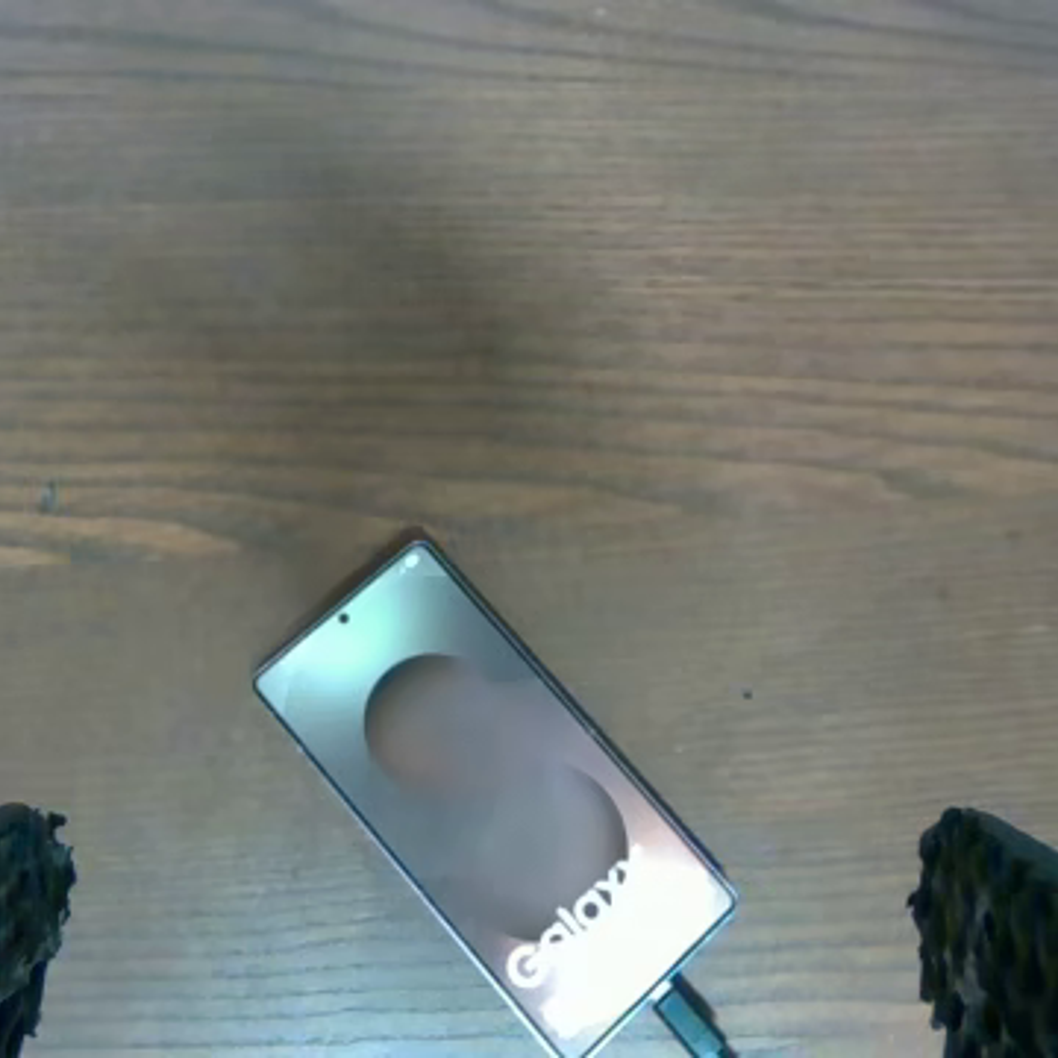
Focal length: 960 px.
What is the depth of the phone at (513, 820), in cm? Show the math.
Physical span ≈ 16.2 cm
Endpoints: (327, 608), (658, 986)
Span in pixels = √((658 − 327)² + (986 − 608)²) = 502 px
Depth = focal length × physical span ÷ span in pixels = 960 × 16.2 ÷ 502 = 31.0 cm
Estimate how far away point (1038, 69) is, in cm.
42.0
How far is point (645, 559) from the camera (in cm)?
34.7
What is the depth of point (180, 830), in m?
0.311
